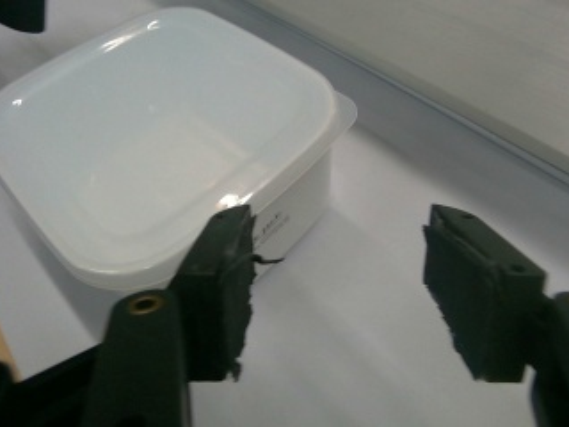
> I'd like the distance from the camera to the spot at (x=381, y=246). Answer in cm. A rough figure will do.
18 centimeters
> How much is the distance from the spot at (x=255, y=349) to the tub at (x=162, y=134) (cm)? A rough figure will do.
9 centimeters
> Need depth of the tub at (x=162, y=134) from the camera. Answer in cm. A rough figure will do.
15 centimeters
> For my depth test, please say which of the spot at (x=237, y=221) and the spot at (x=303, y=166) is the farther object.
The spot at (x=303, y=166)
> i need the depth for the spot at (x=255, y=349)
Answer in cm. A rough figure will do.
16 centimeters
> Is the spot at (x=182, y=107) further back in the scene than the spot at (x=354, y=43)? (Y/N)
N
